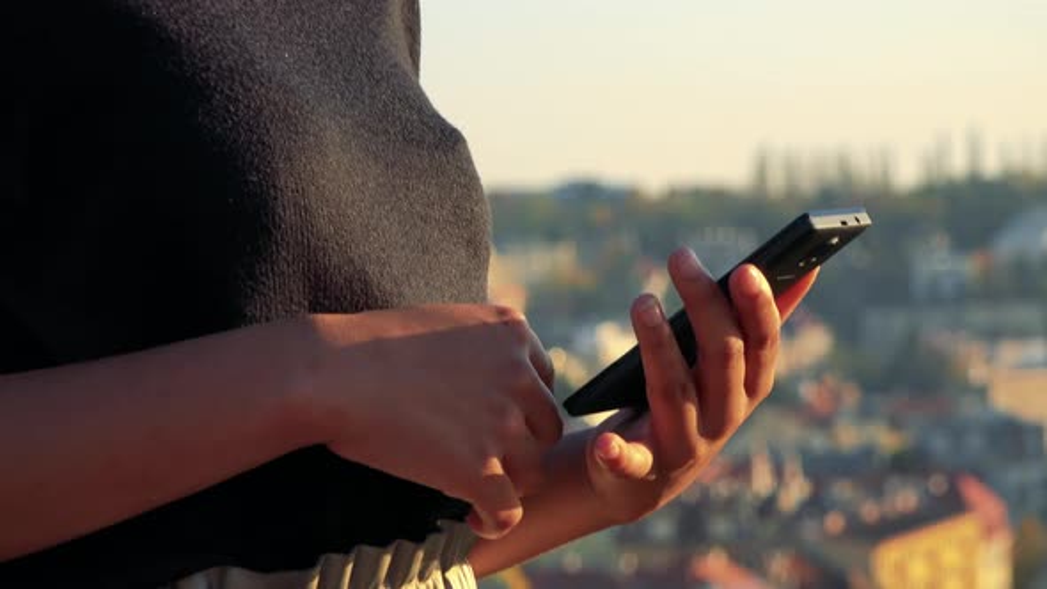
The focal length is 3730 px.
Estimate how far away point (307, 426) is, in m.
1.413
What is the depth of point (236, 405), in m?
1.403
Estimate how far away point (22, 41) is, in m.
1.486
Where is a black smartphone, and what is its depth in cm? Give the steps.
Pixel: (778, 272)
Edge pixels: (572, 414), (859, 208)
Apparent size = sqrt((859 - 572)^2 + (414 - 208)^2) = 353 px
Actual size ≈ 13.8 cm
Depth = focal length * actual size / apparent size = 3730 * 13.8 / 353 = 145.8 cm
